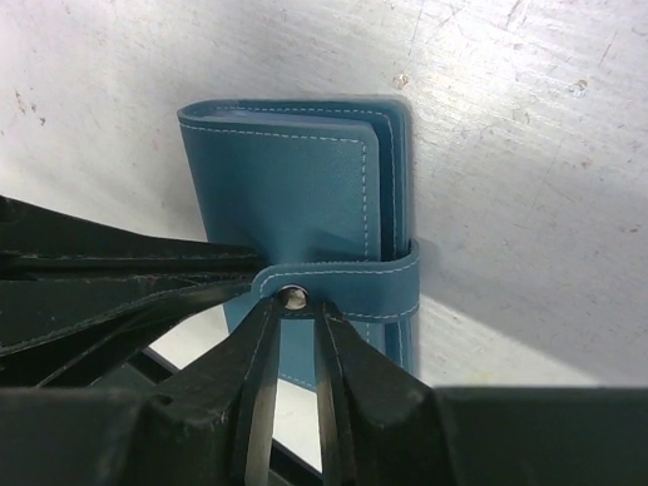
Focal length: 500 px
the surface at (167, 317) → the surface at (6, 93) length (inches): 6.4
lens-to-surface at (433, 157) distance (inches): 5.4
the surface at (167, 317) compared to the surface at (470, 51), nearer: surface at (470, 51)
the surface at (164, 21) distance from lens (inches): 6.5
estimated 3D distance, the surface at (470, 51) to the surface at (164, 21) (inches): 4.1
